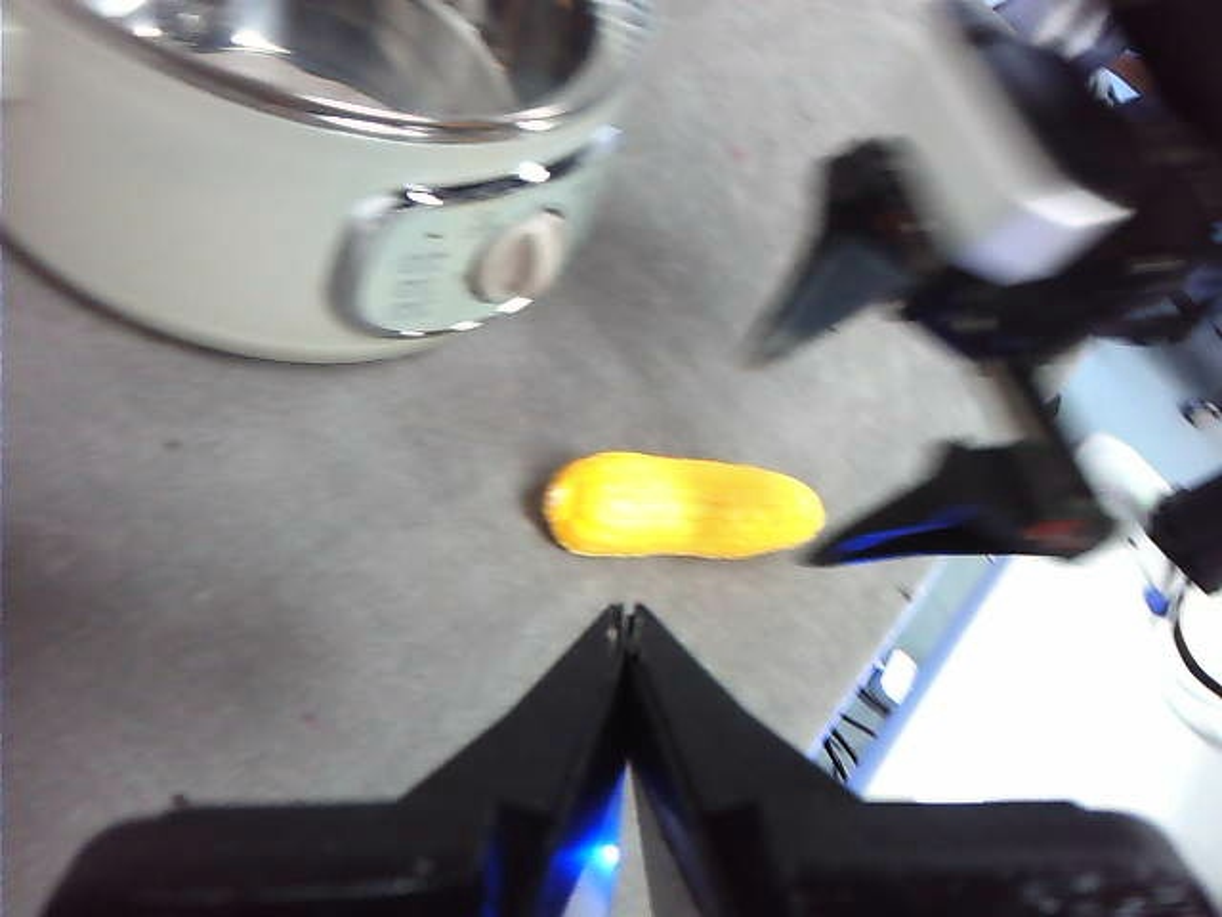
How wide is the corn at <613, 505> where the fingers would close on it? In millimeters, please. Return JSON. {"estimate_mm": 41}
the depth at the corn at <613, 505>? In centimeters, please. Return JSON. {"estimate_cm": 35.0}
